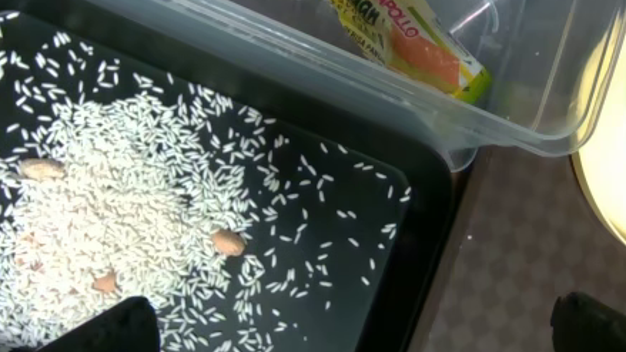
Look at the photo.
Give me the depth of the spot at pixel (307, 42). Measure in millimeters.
167 mm
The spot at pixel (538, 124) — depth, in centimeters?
19.4 cm
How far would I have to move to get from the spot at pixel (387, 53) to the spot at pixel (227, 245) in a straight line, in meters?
0.138 m
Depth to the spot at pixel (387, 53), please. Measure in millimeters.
255 mm
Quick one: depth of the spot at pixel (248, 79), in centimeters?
24.4 cm
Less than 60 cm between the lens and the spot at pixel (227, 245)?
yes
